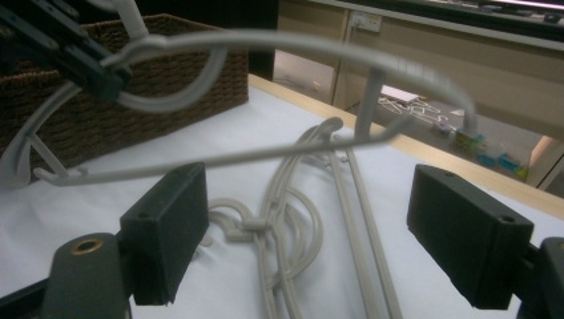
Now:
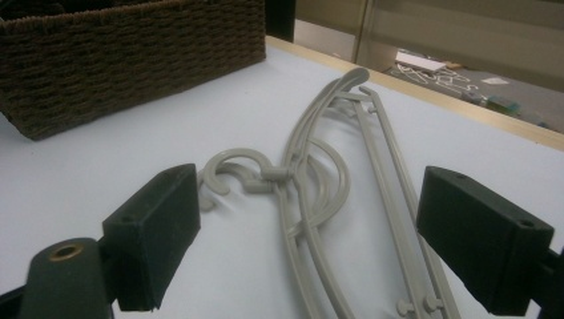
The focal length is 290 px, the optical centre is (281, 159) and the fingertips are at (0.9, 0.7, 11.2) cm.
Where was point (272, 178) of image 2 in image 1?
[251, 228]
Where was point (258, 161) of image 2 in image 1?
[239, 211]
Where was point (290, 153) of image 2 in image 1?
[269, 201]
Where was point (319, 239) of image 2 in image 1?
[294, 290]
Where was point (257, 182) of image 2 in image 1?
[238, 232]
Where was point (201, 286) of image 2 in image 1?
out of view
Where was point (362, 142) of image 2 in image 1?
[335, 189]
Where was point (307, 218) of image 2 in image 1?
[284, 270]
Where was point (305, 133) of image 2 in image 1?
[284, 180]
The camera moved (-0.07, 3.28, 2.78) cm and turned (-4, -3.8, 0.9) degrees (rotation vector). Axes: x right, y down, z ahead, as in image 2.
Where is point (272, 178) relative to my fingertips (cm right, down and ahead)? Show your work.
Match in image 1: (251, 228)
Lens distortion: small
With the camera's turn undone = (251, 228) rotated by (4, 3.8, -0.9) degrees = (272, 207)
Shift in y = 207 - 178 = 29 px
Pixels from centre = 207 - 159 = 48 px
Depth = (focal length · move down - pixels from centre · move ahead) / shift = (290 · 3.28 - 48 · 2.78) / 29 = (951.2 - 133.44) / 29 = 817.76 / 29 = 28.2 cm
Right of the camera = (x - centre x) · depth / focal length = (272 - 281) · 28.2 / 290 = -0.9 cm
Down from the camera = (y - centre y) · depth / focal length = (178 - 159) · 28.2 / 290 = 1.8 cm
From the fingertips = (right, down, depth) - fingertips = (-0.9, 1.8, 28.2) - (0.9, 0.7, 11.2) = (-1.8, 1.1, 17.0) cm
Between the fingers? no
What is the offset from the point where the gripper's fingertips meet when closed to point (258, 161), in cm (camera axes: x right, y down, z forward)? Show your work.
Match in image 1: (239, 211)
Lens distortion: small
With the camera's turn undone = (239, 211) rotated by (4, 3.8, -0.9) degrees = (259, 191)
Shift in y = 191 - 161 = 30 px
Pixels from centre = 191 - 159 = 32 px
Depth = (focal length · move down - pixels from centre · move ahead) / shift = (290 · 3.28 - 32 · 2.78) / 30 = (951.2 - 88.96) / 30 = 862.24 / 30 = 28.7 cm
Right of the camera = (x - centre x) · depth / focal length = (258 - 281) · 28.7 / 290 = -2.3 cm
Down from the camera = (y - centre y) · depth / focal length = (161 - 159) · 28.7 / 290 = 0.2 cm
From the fingertips = (right, down, depth) - fingertips = (-2.3, 0.2, 28.7) - (0.9, 0.7, 11.2) = (-3.2, -0.5, 17.5) cm
Between the fingers? no
